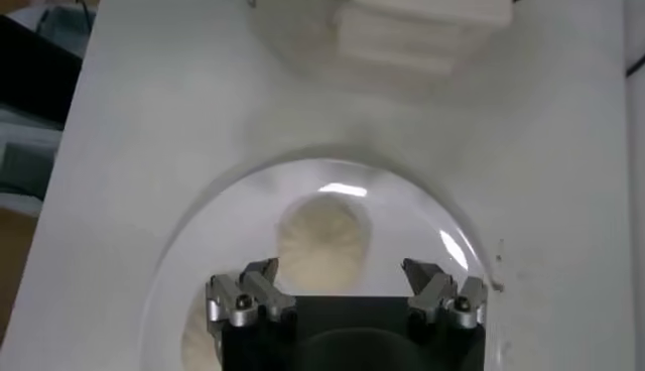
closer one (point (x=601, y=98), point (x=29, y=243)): point (x=601, y=98)
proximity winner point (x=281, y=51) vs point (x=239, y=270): point (x=239, y=270)
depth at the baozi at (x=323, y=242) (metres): 0.32
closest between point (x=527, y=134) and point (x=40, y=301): point (x=40, y=301)
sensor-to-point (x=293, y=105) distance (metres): 0.34
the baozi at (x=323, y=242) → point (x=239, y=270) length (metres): 0.08
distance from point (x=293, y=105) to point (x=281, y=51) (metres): 0.06
